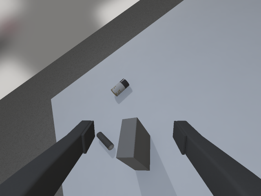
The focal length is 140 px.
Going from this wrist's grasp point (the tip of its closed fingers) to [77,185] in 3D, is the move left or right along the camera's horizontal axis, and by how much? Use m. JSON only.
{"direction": "left", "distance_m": 0.135}

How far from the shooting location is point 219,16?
1.756 feet

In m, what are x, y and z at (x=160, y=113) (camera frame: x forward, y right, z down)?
(0.370, 0.082, 0.043)

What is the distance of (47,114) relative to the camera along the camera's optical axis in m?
2.361

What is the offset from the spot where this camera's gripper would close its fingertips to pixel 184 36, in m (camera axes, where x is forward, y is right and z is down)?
(0.422, 0.218, -0.280)

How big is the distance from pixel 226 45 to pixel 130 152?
44.4cm

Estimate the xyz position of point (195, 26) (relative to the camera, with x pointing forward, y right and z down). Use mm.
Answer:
(561, 269, -295)

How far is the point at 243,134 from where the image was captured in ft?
0.866

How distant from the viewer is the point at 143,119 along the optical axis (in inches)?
15.00

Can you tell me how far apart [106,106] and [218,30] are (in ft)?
1.595

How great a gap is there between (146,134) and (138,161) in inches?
3.03

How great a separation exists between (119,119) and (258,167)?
1.037ft

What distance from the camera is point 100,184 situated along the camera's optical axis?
1.040 feet

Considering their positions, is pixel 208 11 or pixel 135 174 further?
pixel 208 11

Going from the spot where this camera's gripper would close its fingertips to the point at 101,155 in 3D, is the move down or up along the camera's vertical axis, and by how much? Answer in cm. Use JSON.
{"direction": "down", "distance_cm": 12.5}

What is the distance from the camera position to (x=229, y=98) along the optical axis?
31.9 cm

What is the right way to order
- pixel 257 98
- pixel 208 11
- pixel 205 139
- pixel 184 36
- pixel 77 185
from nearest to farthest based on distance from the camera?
1. pixel 205 139
2. pixel 257 98
3. pixel 77 185
4. pixel 184 36
5. pixel 208 11

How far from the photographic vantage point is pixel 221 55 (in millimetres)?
409

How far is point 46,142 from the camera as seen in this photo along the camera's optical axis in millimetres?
1921

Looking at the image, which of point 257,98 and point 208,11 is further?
point 208,11

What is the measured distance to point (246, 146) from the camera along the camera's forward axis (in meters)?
0.251

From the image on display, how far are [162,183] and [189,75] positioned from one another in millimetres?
301

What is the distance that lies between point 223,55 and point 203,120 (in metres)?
0.234

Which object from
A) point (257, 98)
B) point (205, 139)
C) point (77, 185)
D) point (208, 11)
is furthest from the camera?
point (208, 11)

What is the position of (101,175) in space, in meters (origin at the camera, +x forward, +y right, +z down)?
(0.330, -0.070, 0.187)

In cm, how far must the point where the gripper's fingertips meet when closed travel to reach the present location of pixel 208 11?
70.4

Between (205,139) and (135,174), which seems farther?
(135,174)
